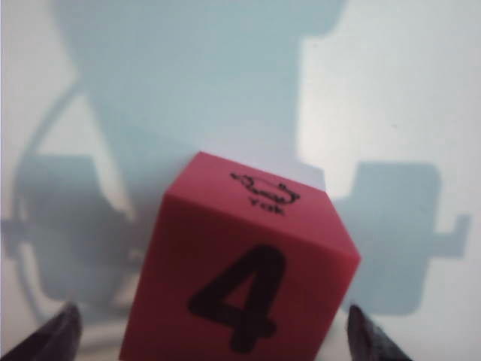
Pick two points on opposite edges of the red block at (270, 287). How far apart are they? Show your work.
True size: about 5.0 cm
Opposite edges: (148, 252), (337, 306)
Apparent size = sqrt((337 - 148)^2 + (306 - 252)^2) = 197 px
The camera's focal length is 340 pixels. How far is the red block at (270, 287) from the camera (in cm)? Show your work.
Distance = focal length * true size / apparent size = 340 * 5.0 / 197 = 8.6 cm
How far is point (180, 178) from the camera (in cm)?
9.5
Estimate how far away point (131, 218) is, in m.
0.138
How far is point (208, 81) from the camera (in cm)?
12.2
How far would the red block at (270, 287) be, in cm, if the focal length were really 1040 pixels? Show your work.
Distance = focal length * true size / apparent size = 1040 * 5.0 / 197 = 26.4 cm
